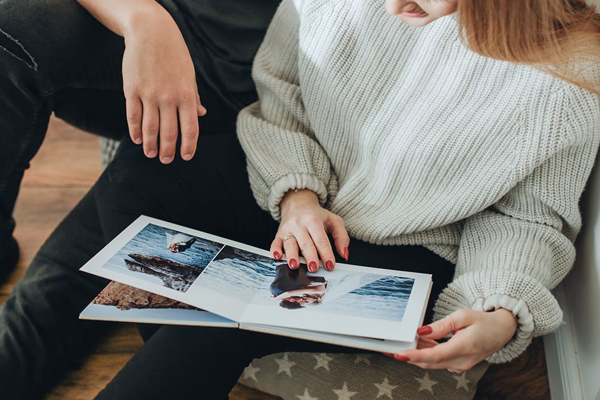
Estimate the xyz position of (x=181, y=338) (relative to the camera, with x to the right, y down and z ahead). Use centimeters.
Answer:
(-15, 17, 75)

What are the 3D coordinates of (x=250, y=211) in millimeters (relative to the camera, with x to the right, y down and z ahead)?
(-78, 19, 929)

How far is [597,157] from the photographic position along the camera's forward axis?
83 cm

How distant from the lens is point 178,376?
73 centimetres

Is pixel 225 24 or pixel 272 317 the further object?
pixel 225 24

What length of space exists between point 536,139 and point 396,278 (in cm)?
24

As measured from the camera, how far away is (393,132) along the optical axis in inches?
33.2

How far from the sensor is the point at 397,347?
0.65 meters

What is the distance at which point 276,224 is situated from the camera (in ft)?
3.10

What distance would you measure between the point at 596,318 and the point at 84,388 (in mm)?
796

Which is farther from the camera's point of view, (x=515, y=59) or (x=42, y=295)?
(x=42, y=295)

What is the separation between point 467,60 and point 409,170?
0.16 meters

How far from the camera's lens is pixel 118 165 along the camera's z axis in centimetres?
90

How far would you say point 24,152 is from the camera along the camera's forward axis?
3.11ft

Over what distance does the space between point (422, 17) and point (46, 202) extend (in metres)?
1.00

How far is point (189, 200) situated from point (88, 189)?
59cm

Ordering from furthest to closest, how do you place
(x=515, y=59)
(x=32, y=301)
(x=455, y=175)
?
1. (x=32, y=301)
2. (x=455, y=175)
3. (x=515, y=59)

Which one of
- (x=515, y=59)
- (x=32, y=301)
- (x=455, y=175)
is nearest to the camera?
(x=515, y=59)

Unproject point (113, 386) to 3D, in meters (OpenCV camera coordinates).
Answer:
(-0.23, 0.23, 0.74)

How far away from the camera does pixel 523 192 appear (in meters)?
0.78

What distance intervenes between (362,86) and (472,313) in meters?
0.36

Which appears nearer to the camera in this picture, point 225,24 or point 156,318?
point 156,318

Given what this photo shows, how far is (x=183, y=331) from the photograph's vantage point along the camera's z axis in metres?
0.76
